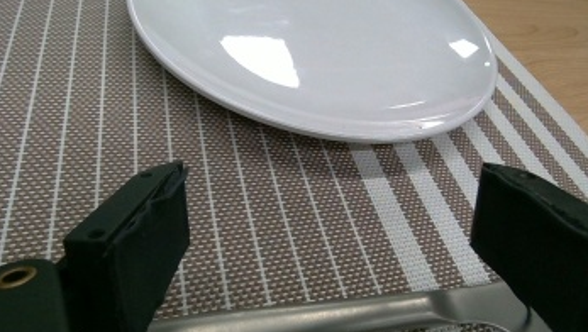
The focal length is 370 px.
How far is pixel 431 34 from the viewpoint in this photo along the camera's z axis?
9.02 inches

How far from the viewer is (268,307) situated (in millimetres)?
114

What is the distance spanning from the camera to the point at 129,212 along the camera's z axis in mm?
66

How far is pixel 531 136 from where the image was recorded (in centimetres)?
19.7

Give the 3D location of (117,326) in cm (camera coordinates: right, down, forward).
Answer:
(-3.0, 2.7, 6.3)

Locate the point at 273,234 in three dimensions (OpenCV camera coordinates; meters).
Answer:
(-0.007, 0.024, 0.132)

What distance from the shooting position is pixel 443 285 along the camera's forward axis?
0.435ft

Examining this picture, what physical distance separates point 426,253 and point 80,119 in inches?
5.69

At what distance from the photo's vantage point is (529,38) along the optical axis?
0.27m

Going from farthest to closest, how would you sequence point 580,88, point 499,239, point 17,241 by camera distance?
point 580,88 > point 17,241 > point 499,239

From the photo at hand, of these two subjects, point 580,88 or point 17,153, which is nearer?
point 17,153

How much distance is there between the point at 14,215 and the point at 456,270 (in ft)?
0.50

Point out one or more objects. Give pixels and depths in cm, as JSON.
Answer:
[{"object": "striped placemat", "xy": [278, 195], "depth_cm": 14.2}, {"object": "metal utensil", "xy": [304, 322], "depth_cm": 11.1}, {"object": "white plate", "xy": [304, 36], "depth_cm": 20.6}]

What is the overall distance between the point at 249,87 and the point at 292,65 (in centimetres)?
3.4

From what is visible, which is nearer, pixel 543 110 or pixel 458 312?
pixel 458 312

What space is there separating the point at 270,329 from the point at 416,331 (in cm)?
4.9

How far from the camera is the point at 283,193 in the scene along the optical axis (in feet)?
0.47

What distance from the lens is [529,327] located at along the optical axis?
127mm
